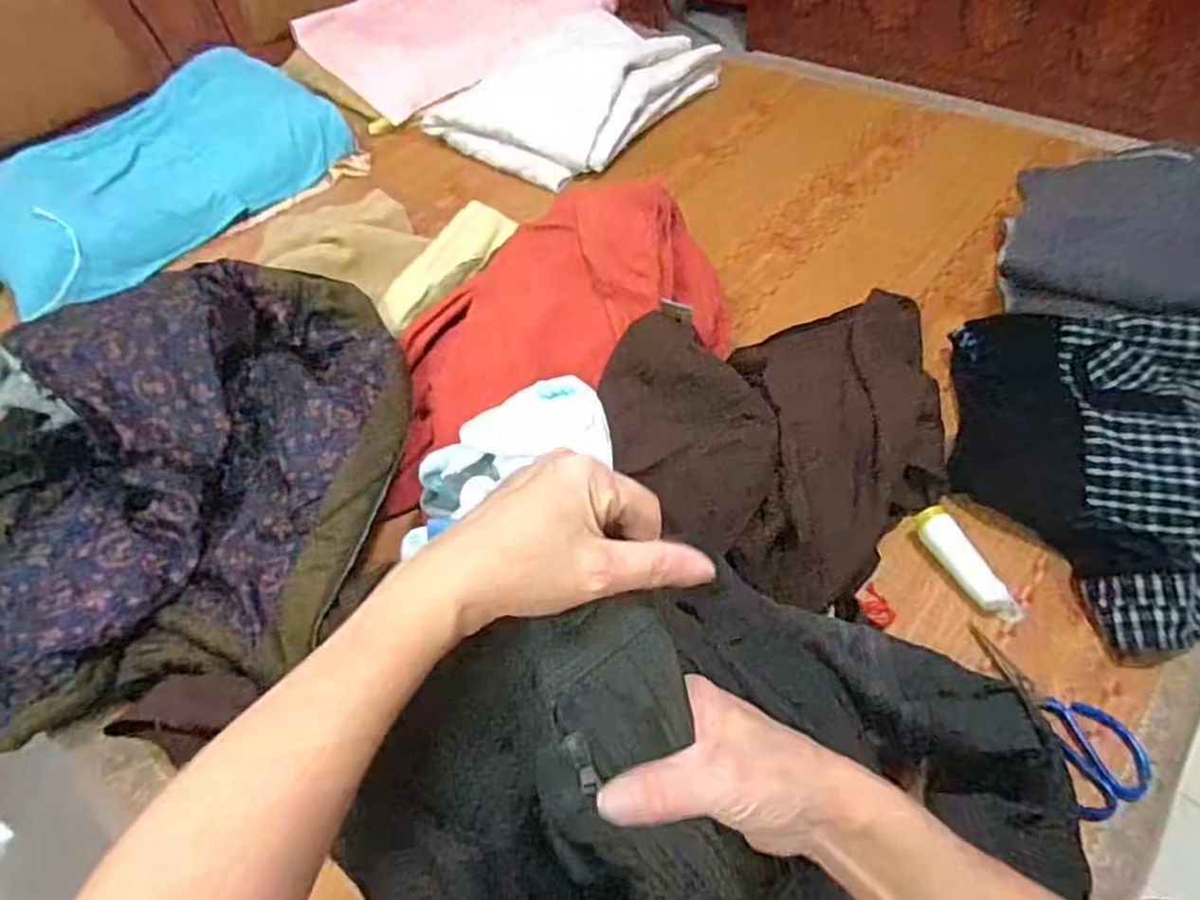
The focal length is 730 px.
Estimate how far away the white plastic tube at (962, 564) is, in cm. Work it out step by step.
Opposite edges: (922, 510), (1010, 623)
True size ≈ 15.6 cm
Size in pixels = √((1010 − 922)² + (623 − 510)²) = 143 px
Distance from the camera = focal length × true size / size in pixels = 730 × 15.6 / 143 = 79.6 cm
